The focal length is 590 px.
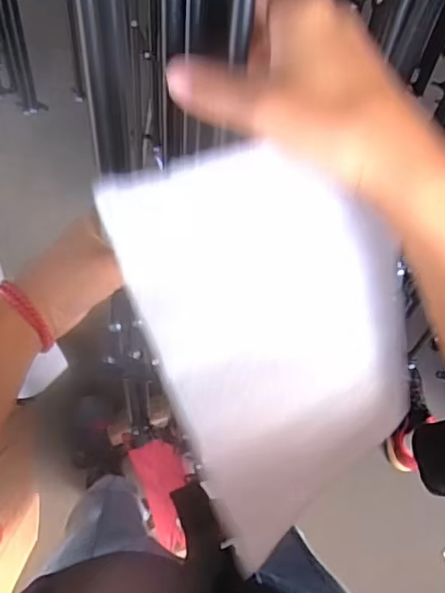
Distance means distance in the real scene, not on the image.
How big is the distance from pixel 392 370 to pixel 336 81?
0.137 m

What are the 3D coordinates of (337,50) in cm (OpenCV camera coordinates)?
(4.6, -9.8, 24.0)

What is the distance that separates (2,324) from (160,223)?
17.0 cm

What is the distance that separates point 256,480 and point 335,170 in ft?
0.412

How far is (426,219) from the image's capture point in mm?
228

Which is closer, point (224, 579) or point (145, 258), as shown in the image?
point (145, 258)

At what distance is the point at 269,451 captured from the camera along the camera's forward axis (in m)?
0.228

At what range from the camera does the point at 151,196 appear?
0.731 feet

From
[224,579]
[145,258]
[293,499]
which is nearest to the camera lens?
[145,258]

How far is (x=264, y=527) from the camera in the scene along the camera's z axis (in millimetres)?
214

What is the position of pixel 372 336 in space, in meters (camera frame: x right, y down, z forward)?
(0.070, 0.019, 0.272)

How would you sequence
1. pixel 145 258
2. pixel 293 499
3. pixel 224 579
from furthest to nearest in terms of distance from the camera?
pixel 224 579 → pixel 293 499 → pixel 145 258

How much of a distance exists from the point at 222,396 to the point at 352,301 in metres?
0.082

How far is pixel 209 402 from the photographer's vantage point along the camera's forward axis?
0.212m

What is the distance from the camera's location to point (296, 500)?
0.234 m

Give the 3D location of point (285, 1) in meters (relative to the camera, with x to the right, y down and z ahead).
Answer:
(0.026, -0.119, 0.246)

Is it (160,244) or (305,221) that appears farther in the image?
(305,221)

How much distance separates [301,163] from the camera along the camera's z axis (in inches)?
9.85

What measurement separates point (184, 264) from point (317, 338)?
7.0 centimetres

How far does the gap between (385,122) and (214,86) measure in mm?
76

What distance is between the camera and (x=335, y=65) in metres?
0.237

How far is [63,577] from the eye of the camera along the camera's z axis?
37.3 cm
